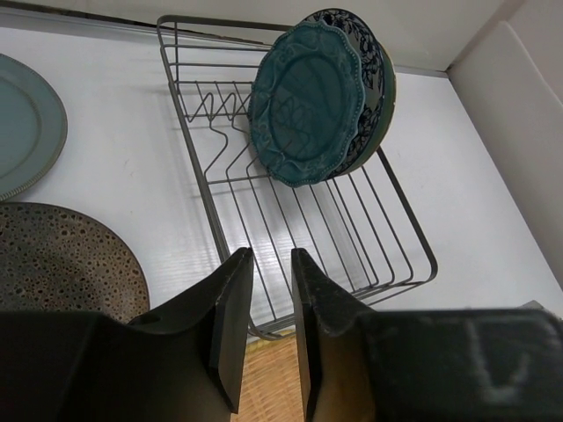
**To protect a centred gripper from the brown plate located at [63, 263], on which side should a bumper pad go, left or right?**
Left.

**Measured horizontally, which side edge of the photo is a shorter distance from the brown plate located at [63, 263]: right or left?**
Left.

